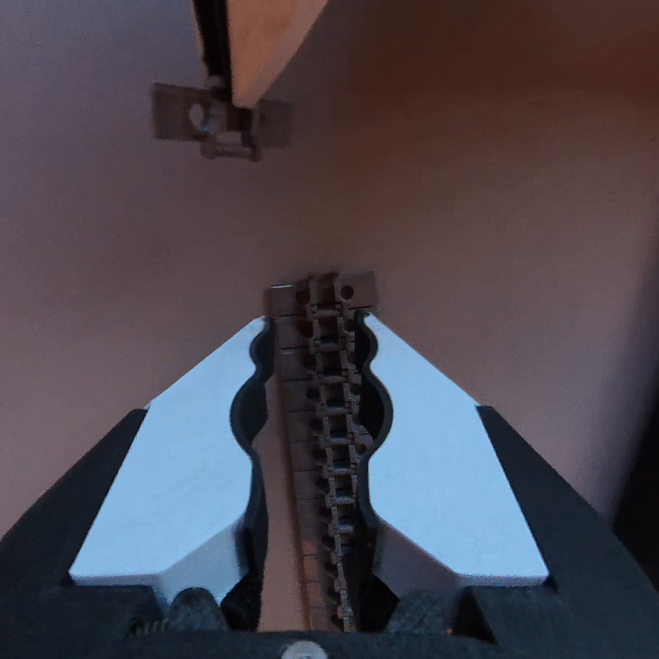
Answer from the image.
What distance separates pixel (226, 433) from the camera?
0.086 m.

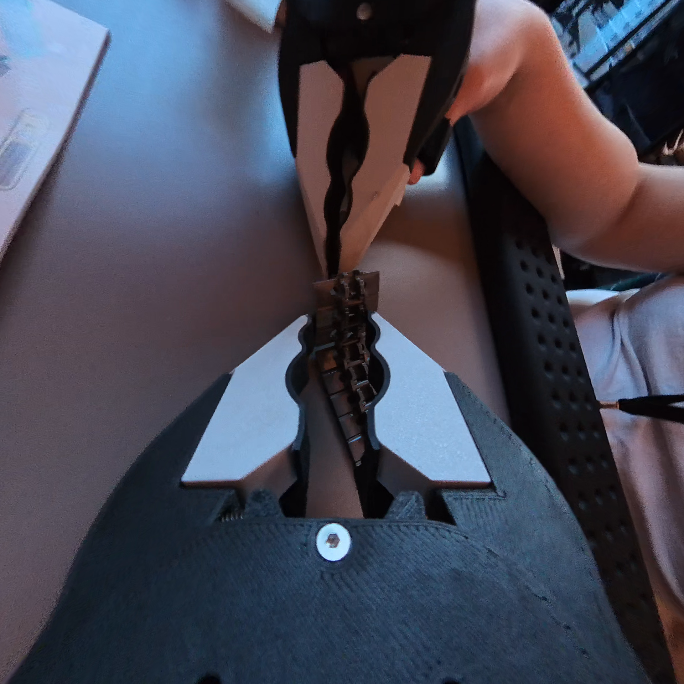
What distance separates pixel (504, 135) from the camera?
0.232 m.

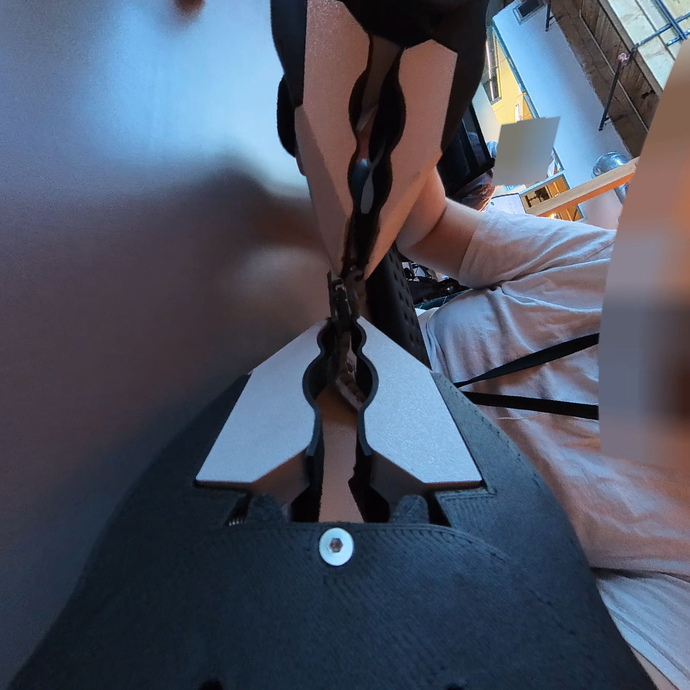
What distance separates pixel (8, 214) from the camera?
0.079 m.

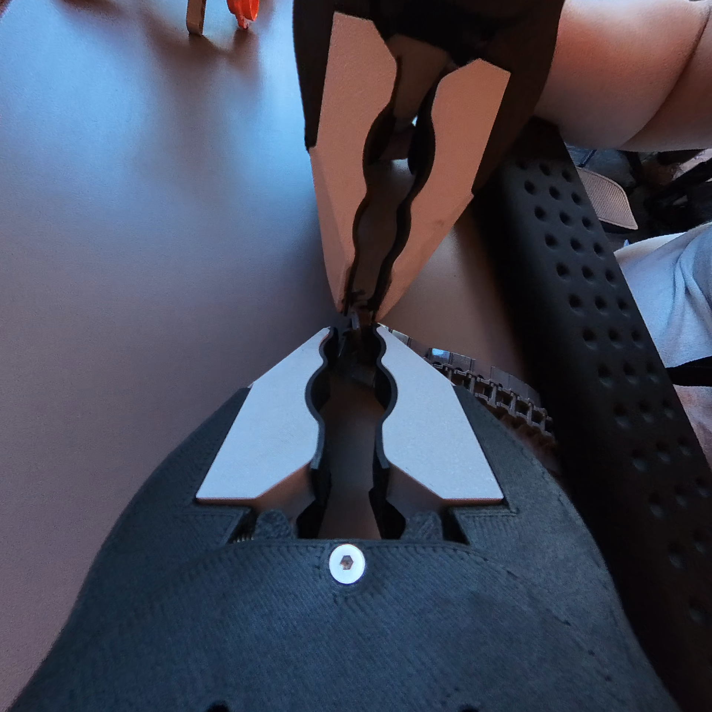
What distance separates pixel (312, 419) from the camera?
0.083 m.

